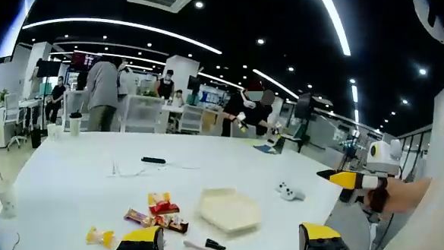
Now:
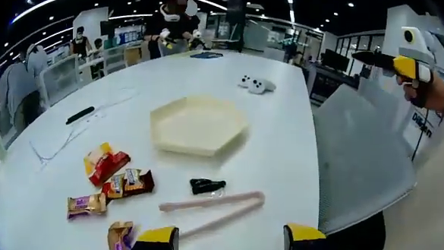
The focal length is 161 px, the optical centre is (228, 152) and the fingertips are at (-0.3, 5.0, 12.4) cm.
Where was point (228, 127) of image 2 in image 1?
[246, 219]
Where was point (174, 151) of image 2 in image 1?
[206, 219]
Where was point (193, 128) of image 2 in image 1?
[225, 211]
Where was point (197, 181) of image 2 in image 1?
[210, 241]
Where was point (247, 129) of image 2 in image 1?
[258, 225]
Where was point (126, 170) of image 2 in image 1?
[174, 216]
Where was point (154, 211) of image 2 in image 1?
[180, 243]
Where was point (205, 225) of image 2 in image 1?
out of view
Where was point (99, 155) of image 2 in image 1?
[161, 199]
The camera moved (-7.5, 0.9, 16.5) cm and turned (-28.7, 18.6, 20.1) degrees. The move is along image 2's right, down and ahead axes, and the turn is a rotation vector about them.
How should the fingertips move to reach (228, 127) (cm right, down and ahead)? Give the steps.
Same point in image 1: (246, 219)
Lens distortion: too large to triangulate
Estimated depth: about 34.5 cm
Right of the camera = (x - centre x) * depth / focal length = (228 - 228) * 34.5 / 161 = 0.0 cm
Down from the camera = (y - centre y) * depth / focal length = (127 - 152) * 34.5 / 161 = -5.4 cm
Offset = (right, down, depth) - fingertips = (0.0, -5.4, 34.5) - (-0.3, 5.0, 12.4) = (0.3, -10.4, 22.1) cm
Between the fingers? no
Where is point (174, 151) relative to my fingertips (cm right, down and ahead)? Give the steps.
Same point in image 1: (206, 219)
Lens distortion: too large to triangulate
Estimated depth: about 27.3 cm
Right of the camera: about -9.6 cm
Down from the camera: about -0.2 cm
Offset = (right, down, depth) - fingertips = (-9.6, -0.2, 27.3) - (-0.3, 5.0, 12.4) = (-9.3, -5.2, 14.9) cm
Between the fingers? no
